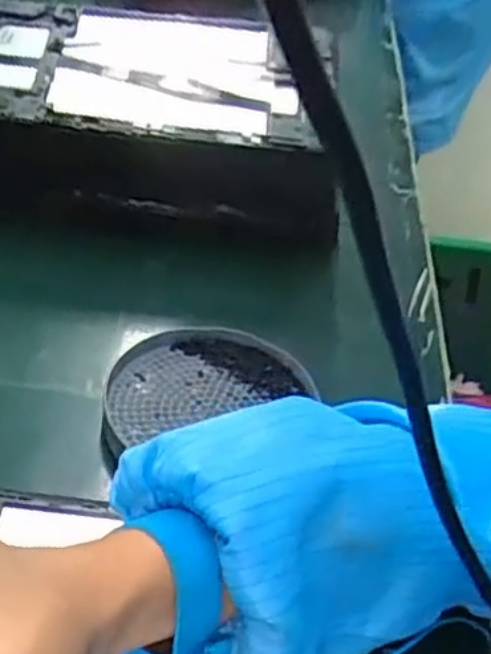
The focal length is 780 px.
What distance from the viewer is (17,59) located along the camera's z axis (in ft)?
1.767

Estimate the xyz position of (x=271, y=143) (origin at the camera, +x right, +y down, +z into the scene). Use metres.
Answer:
(0.012, -0.104, 0.514)

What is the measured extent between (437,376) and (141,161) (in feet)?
0.725

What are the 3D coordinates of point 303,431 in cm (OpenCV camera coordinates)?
(1.9, 3.6, 26.6)

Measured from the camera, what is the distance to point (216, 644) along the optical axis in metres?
0.234

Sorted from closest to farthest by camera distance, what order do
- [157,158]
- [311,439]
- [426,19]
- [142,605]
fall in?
[142,605] < [311,439] < [157,158] < [426,19]

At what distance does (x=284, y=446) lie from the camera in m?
0.254

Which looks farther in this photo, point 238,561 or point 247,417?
point 247,417

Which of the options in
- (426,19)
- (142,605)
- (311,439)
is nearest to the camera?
(142,605)

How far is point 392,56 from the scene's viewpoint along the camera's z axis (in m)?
0.762

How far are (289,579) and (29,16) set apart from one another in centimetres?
46.6

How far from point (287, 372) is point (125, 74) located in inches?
9.30

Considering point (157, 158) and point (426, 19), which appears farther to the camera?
point (426, 19)

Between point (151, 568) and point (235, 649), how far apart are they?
0.041 metres

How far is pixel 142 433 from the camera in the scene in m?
0.405

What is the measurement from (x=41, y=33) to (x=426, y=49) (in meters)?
0.759

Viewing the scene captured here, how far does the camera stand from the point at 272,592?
0.738ft

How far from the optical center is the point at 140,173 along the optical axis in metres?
0.516

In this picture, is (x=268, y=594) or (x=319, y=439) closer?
(x=268, y=594)

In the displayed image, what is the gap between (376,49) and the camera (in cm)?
75.3

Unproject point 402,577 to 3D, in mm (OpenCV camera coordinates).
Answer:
(55, 88, 274)

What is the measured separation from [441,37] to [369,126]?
615mm

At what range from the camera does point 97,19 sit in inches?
22.09
